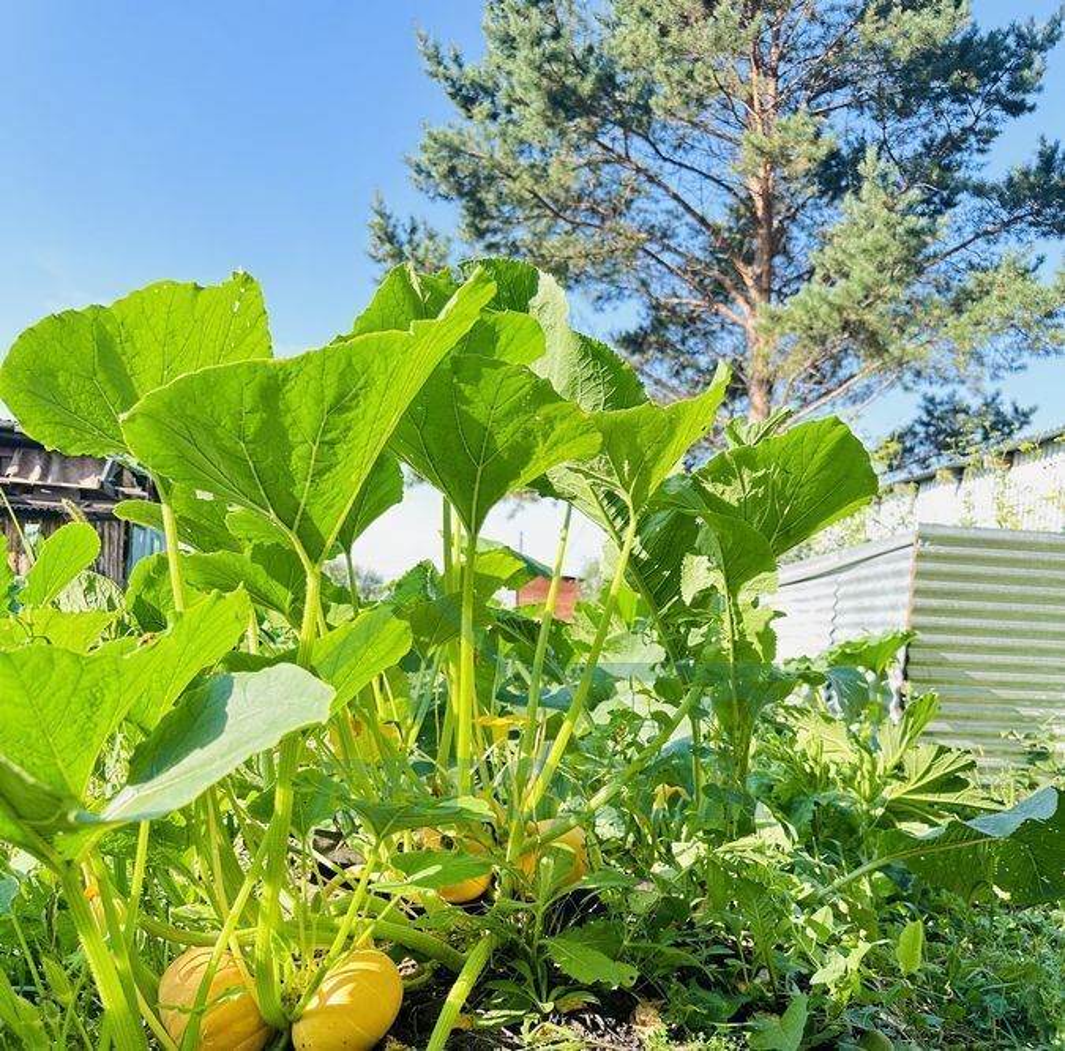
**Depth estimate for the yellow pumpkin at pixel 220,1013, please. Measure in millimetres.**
Depth: 1396 mm.

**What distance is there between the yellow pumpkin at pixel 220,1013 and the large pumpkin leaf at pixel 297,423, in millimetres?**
Straight line: 669 mm.

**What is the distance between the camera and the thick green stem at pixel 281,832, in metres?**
Estimated at 1.340 m.

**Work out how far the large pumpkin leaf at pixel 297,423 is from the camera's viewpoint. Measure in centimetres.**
The large pumpkin leaf at pixel 297,423 sits about 125.2 cm away.

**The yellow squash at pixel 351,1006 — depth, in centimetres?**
143.0 cm, roughly.

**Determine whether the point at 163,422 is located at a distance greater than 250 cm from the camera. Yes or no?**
No

